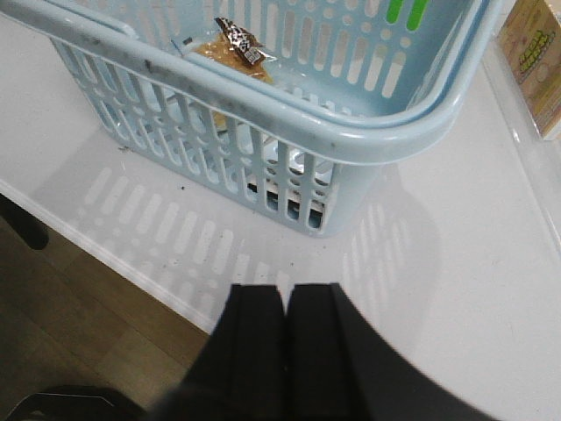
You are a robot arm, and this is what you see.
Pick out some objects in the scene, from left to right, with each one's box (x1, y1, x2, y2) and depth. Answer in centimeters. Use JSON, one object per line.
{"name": "light blue plastic basket", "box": [0, 0, 501, 236], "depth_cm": 44.1}
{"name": "snack in plastic wrapper", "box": [194, 18, 273, 131], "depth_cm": 41.2}
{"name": "cardboard box", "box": [499, 0, 561, 140], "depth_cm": 45.8}

